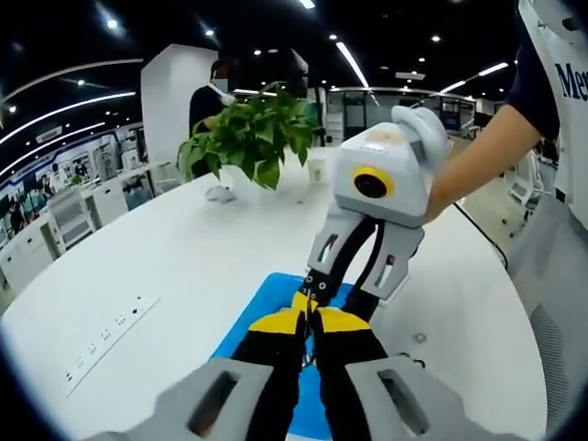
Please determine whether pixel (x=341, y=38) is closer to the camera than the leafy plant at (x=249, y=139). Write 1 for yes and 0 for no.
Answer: 0
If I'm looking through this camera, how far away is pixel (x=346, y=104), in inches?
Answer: 196.0 inches
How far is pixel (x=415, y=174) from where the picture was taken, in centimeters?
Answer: 11.0 centimeters
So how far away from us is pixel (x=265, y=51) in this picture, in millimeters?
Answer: 3026 millimeters
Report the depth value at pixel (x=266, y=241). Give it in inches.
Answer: 16.6 inches
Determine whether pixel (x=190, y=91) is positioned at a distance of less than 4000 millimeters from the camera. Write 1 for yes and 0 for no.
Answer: 1
